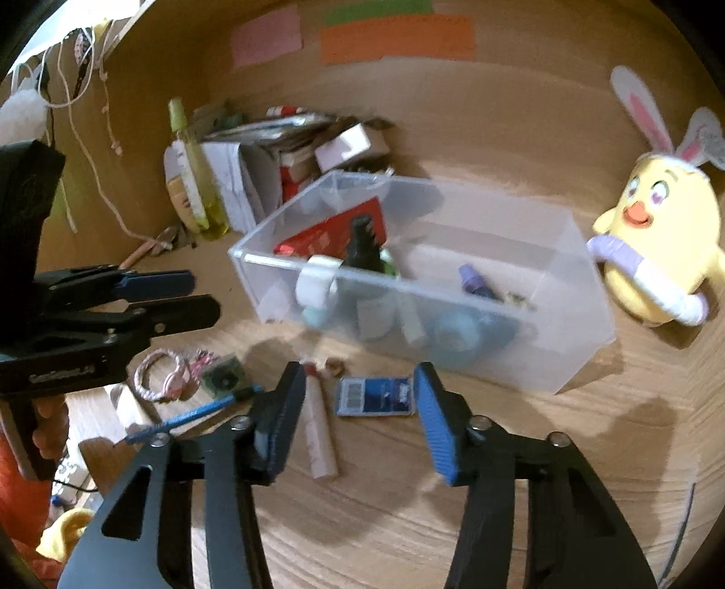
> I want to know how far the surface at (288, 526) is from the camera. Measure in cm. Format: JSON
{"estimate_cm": 12.0}
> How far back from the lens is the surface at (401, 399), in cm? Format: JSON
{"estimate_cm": 17.2}
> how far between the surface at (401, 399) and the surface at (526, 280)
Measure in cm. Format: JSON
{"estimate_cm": 18.4}
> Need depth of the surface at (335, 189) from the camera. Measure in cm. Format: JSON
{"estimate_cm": 29.5}
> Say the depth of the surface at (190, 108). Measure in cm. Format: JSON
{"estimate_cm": 35.8}
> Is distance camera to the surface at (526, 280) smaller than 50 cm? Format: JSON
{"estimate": true}
